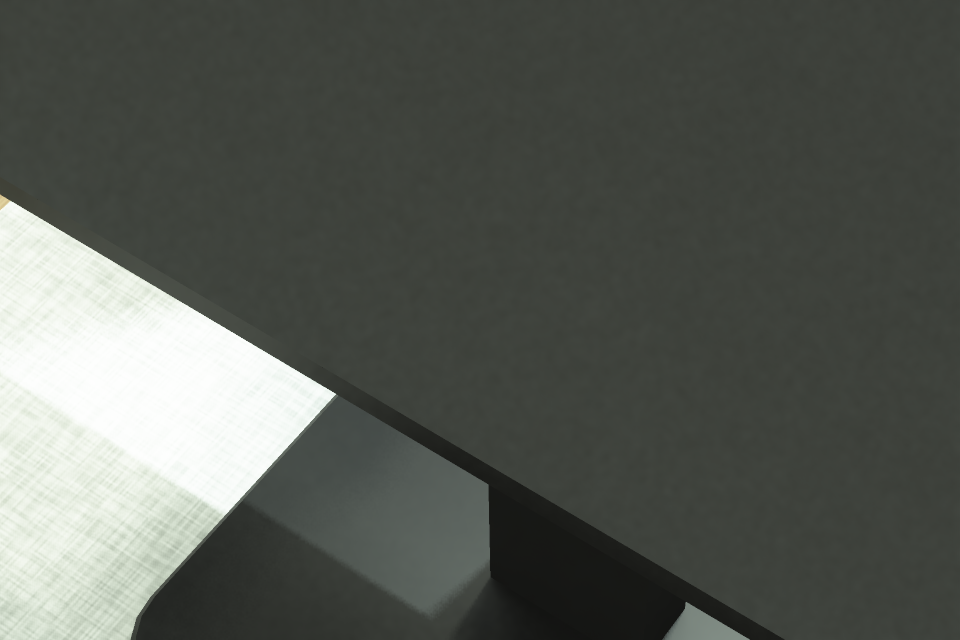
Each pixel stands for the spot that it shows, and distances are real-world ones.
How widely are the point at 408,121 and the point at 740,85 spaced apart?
0.103 metres

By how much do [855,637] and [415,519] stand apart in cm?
18.2

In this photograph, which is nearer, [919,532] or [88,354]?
[919,532]

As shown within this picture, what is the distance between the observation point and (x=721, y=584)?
0.545 metres

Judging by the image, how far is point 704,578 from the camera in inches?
21.59

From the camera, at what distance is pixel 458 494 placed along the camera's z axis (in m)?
0.670

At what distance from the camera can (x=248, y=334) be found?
0.615 m

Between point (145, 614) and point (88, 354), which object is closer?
point (145, 614)

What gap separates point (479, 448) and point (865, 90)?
8.49 inches

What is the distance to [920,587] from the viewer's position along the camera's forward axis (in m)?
0.489

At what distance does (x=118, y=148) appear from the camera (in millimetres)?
583

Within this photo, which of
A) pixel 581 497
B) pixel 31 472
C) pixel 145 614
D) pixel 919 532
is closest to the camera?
pixel 919 532

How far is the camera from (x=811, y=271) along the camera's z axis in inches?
17.03

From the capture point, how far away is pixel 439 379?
56.2 cm

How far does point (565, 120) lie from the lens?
17.66 inches

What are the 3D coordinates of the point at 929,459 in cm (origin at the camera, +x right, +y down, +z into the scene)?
(9.6, 3.0, 45.2)

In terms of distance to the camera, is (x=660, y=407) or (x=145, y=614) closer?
(x=660, y=407)

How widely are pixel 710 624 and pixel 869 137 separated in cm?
27.7

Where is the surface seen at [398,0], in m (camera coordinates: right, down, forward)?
(-0.018, -0.069, 0.456)

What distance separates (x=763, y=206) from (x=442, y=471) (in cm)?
26.7

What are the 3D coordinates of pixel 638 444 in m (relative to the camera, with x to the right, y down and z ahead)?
(0.039, 0.031, 0.522)

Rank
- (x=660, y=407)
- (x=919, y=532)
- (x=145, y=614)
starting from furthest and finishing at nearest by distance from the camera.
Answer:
(x=145, y=614) > (x=660, y=407) > (x=919, y=532)

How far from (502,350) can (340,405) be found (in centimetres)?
16.9
